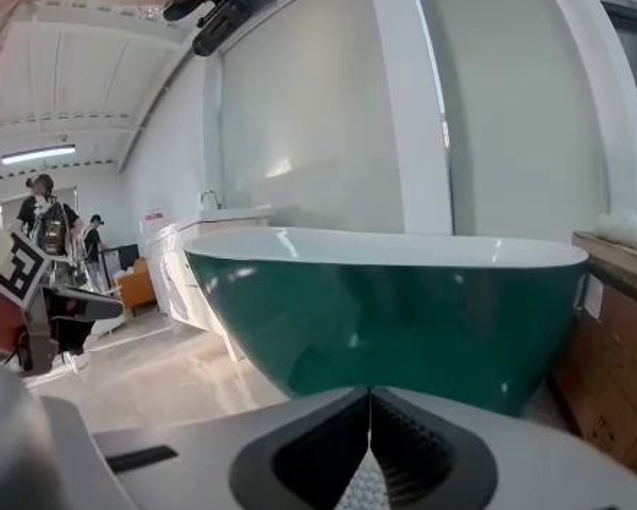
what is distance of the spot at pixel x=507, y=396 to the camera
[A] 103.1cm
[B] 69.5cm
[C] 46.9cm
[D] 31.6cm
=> [D]
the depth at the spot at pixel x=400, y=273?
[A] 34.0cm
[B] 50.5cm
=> [A]
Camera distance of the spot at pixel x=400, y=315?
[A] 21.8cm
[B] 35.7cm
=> [B]
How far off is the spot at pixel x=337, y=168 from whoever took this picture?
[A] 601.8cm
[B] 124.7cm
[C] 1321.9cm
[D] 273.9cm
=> [B]
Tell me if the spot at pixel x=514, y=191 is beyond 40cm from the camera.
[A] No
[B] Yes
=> [B]
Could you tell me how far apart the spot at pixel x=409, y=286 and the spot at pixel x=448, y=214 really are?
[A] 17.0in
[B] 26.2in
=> [B]
